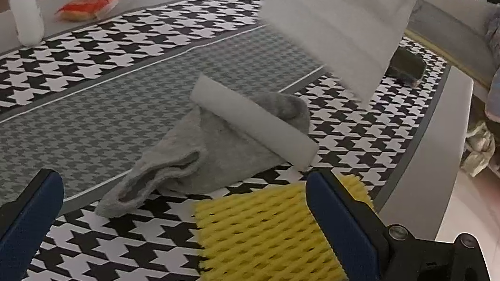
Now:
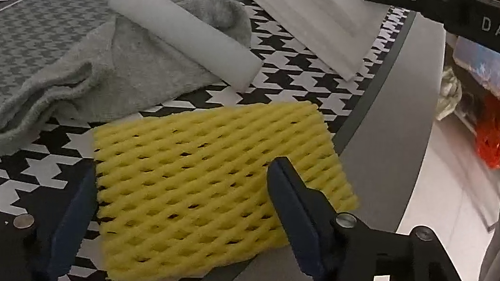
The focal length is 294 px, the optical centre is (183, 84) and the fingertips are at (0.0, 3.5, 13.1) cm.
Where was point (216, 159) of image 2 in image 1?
[288, 222]
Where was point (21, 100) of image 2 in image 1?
[139, 176]
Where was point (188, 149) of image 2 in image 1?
[266, 216]
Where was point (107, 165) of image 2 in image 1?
[207, 230]
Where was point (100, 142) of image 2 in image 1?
[202, 213]
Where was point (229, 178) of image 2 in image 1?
[298, 235]
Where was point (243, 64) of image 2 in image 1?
[304, 148]
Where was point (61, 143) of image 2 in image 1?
[163, 209]
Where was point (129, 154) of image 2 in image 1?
[224, 222]
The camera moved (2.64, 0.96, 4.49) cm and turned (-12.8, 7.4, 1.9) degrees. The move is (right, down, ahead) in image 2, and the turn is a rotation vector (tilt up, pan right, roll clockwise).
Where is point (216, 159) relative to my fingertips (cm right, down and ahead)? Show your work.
In image 1: (288, 222)
Lens distortion: too large to triangulate
Depth by eye: about 11.9 cm
Right of the camera = (x - centre x) * depth / focal length = (216 - 183) * 11.9 / 294 = 1.3 cm
Down from the camera = (y - centre y) * depth / focal length = (159 - 84) * 11.9 / 294 = 3.0 cm
Offset = (right, down, depth) - fingertips = (1.3, 3.0, 11.9) - (0.0, 3.5, 13.1) = (1.3, -0.5, -1.2) cm
Between the fingers? yes
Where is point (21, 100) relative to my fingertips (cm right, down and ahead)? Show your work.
In image 1: (139, 176)
Lens distortion: too large to triangulate
Depth by eye: about 11.1 cm
Right of the camera: about -6.9 cm
Down from the camera: about 0.7 cm
Offset = (right, down, depth) - fingertips = (-6.9, 0.7, 11.1) - (0.0, 3.5, 13.1) = (-6.9, -2.8, -2.0) cm
Between the fingers? no
